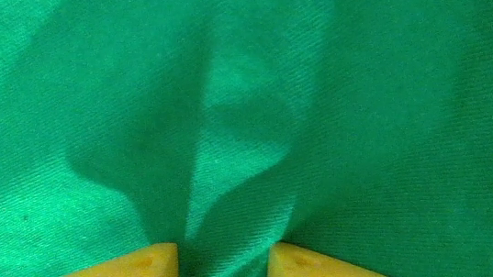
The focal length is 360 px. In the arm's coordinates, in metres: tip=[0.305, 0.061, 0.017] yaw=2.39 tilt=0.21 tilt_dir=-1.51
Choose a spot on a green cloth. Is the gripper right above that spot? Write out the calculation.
Green cloth: at (228, 81)
Where the gripper would land: (223, 258)
Gap right in the image ≈ 0.002 m
Gap up in the image ≈ 0.047 m
Image right, in the arm's axes = (cos(yaw), sin(yaw)) = (cos(2.39), sin(2.39)) = (-0.731, 0.683)
Image up, in the arm's axes = (-sin(yaw), cos(yaw)) = (-0.683, -0.731)
Move = gap right × image right + gap up × image up = 0.002 × (-0.731, 0.683) + 0.047 × (-0.683, -0.731) = (-0.034, -0.033) m
New position = tip + move = (0.305, 0.061) + (-0.034, -0.033) = (0.271, 0.028) m
Length of the move = √((-0.034)² + (-0.033)²) = 0.047 m
Lined up (within 0.02 m)? 0.047 ≥ 0.02, so no
